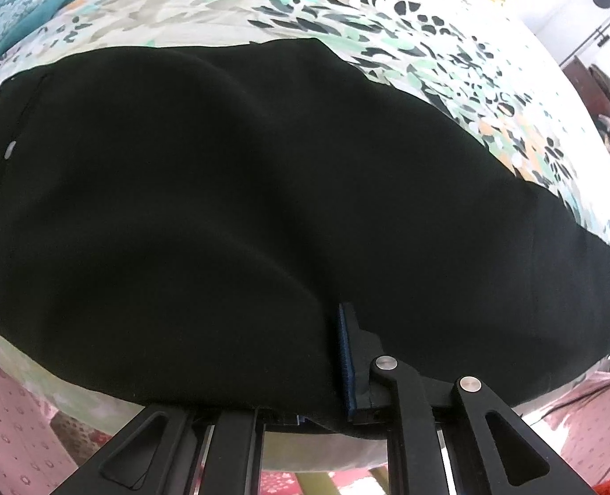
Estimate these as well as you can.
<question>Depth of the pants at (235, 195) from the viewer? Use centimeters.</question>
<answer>approximately 11.8 centimetres</answer>
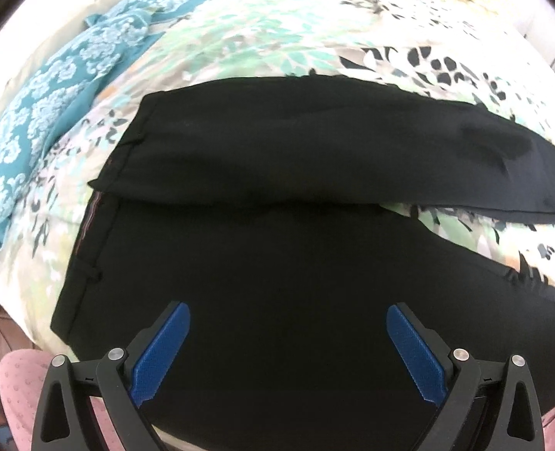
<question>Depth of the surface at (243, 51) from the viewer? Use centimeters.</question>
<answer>approximately 30.8 centimetres</answer>
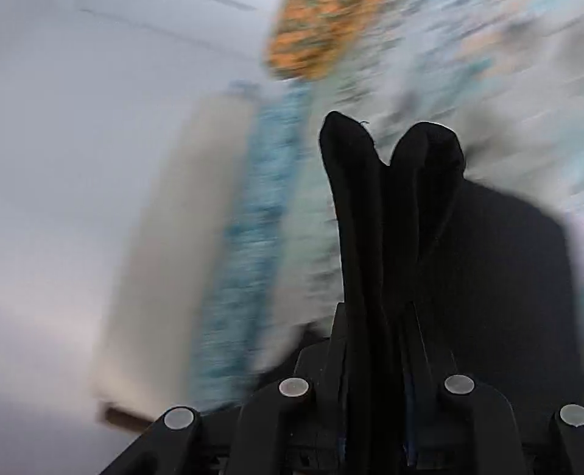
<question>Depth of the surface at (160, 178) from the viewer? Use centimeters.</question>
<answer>approximately 166.7 centimetres</answer>
